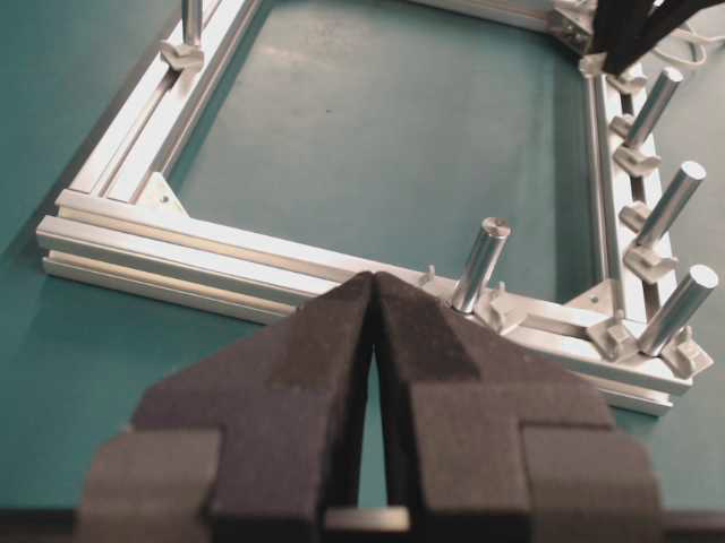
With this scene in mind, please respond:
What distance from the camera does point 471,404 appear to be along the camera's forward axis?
7.7 centimetres

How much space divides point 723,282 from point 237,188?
0.286 metres

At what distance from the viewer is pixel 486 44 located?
0.546 metres

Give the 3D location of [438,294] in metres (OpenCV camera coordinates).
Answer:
(0.042, 0.013, 0.340)

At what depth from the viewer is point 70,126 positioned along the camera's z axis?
0.416 m

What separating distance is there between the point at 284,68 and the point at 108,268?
8.42 inches

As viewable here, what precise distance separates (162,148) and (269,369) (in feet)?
1.039

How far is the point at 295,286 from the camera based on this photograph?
33.0 cm

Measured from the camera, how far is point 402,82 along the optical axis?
1.630 ft

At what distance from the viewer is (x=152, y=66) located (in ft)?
1.380

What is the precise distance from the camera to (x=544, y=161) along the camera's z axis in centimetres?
46.3

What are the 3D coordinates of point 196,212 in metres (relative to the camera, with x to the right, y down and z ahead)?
(-0.082, -0.030, 0.387)

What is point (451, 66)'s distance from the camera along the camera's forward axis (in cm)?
52.0

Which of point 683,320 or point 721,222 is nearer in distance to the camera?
point 683,320

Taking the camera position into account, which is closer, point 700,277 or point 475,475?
point 475,475

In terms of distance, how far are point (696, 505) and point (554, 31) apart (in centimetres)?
37.5

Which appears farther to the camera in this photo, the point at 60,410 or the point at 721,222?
the point at 721,222

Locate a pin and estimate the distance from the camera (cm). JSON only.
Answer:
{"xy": [482, 264], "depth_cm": 30.4}
